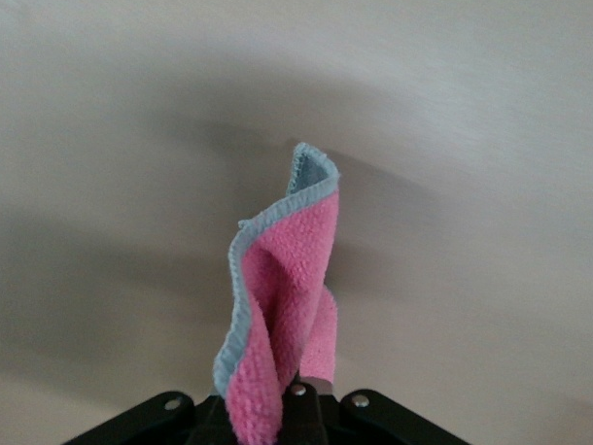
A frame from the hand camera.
depth order the cloth at (282, 308) vs the surface at (360, 101) - farther: the surface at (360, 101)
depth order the surface at (303, 65) vs the surface at (363, 402) - farther: the surface at (303, 65)
depth order the surface at (105, 346) vs the surface at (301, 181) - farther: the surface at (105, 346)
depth order the surface at (568, 144) vs the surface at (355, 337) - farther: the surface at (355, 337)
range the surface at (363, 402) to the cloth at (282, 308): 39 mm
